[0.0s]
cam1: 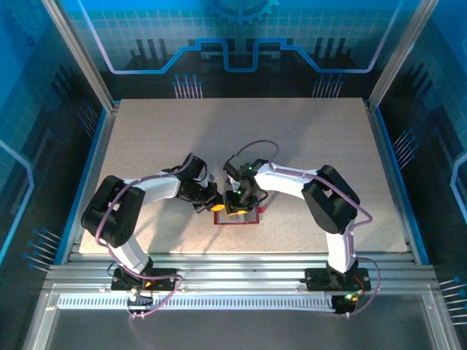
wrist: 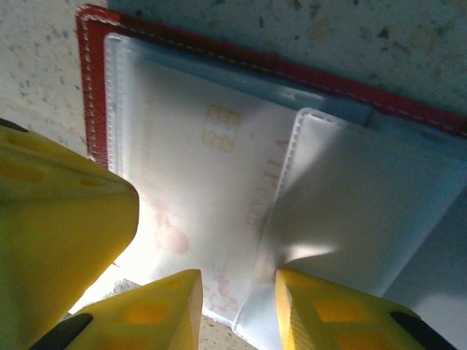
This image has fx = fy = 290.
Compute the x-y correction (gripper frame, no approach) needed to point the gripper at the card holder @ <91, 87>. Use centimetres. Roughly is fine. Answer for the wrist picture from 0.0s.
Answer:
Left: 5 centimeters, then up: 6 centimeters.
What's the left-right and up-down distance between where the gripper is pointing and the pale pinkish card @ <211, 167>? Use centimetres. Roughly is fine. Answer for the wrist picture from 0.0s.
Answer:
Left: 1 centimeter, then up: 4 centimeters.
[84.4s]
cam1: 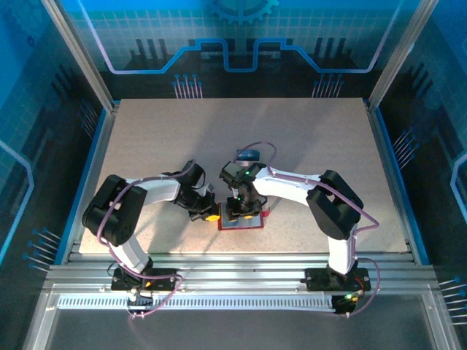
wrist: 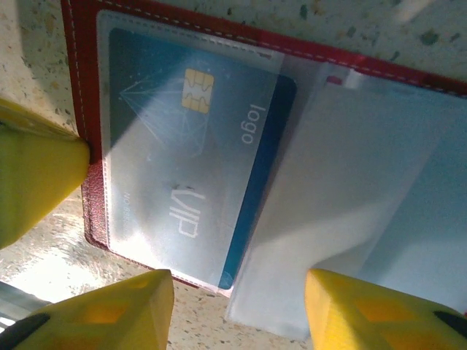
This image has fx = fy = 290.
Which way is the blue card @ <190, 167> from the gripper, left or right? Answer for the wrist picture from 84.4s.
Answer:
Left.
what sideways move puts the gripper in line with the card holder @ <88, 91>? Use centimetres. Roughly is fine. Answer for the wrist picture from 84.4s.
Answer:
Left: 5 centimeters.
